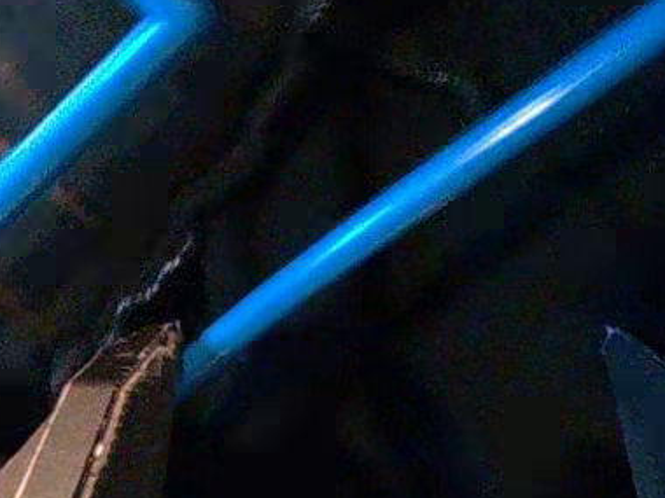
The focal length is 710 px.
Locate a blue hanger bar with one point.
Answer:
[476, 159]

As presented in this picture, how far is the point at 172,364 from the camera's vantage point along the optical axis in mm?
102

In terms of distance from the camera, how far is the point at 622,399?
10.9 centimetres

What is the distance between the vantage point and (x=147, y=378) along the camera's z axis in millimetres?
92

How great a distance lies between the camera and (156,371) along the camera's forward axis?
0.311ft
